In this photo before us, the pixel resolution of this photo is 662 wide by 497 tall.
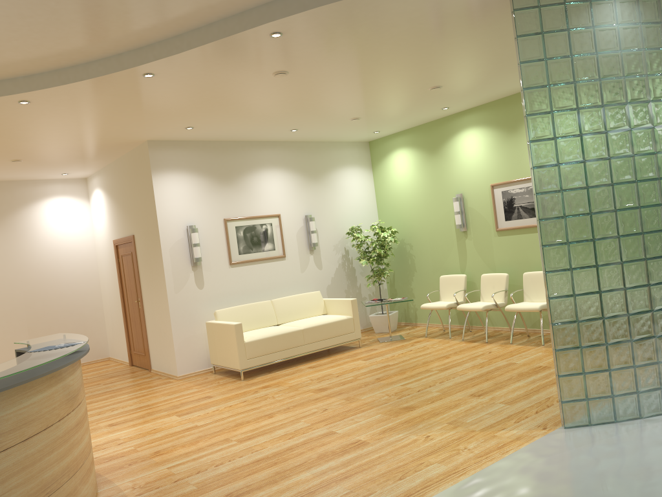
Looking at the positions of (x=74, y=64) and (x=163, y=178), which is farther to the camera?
(x=163, y=178)

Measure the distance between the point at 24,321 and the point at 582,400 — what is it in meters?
8.91

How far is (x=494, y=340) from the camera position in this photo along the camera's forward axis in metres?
7.91

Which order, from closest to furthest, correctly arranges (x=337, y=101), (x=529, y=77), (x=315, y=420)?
(x=529, y=77) → (x=315, y=420) → (x=337, y=101)

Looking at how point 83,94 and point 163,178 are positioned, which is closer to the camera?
point 83,94

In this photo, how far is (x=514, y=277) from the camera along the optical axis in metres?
8.28

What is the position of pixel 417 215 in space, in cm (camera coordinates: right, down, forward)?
(146, -55, 966)

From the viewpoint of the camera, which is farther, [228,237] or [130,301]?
[130,301]

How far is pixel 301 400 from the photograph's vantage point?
609cm

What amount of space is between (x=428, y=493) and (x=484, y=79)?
505cm

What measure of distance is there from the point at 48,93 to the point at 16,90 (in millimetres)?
263

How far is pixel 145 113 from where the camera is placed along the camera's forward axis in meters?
6.53

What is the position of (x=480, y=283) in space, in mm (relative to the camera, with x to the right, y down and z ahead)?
(2291, 529, 8776)

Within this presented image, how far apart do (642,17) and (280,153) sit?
5.82 metres

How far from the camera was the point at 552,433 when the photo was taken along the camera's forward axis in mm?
4313

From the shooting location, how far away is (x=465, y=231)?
8.90 m

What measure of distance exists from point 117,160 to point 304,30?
5.40 meters

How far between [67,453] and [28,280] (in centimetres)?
707

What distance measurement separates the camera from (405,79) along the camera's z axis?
6504mm

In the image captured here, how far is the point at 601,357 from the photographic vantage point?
4.36 m

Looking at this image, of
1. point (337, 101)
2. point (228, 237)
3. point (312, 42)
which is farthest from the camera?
point (228, 237)

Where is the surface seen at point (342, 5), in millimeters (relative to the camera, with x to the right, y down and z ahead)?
(83, -1786, 4219)

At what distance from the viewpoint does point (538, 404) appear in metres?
5.02
